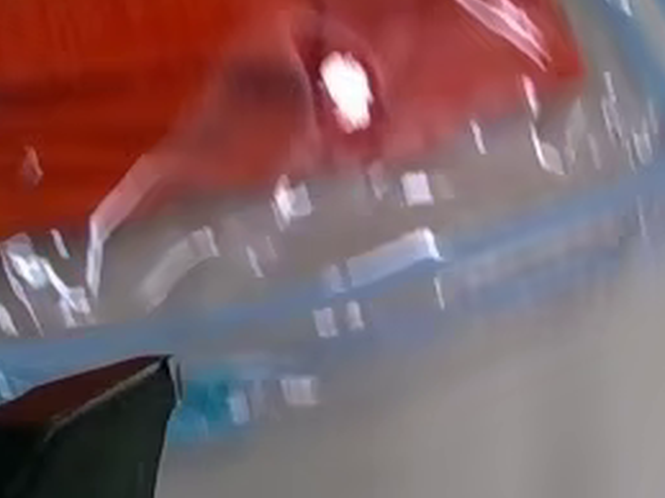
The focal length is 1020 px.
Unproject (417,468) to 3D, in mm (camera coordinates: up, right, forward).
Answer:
(-43, 17, 196)

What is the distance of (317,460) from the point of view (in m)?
0.197

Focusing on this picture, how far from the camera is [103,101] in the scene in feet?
0.670

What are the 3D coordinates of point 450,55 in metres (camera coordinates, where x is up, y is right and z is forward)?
(0.042, 0.026, 0.220)

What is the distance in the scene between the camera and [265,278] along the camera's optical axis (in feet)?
0.681

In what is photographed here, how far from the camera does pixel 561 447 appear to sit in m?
0.195

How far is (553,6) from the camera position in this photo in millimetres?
227

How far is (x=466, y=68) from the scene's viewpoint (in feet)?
0.724

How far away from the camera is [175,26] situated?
0.209 metres

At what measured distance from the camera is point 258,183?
8.33 inches

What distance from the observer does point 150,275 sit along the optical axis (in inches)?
8.04

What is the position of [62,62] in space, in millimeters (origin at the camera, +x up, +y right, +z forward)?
(36, -52, 204)
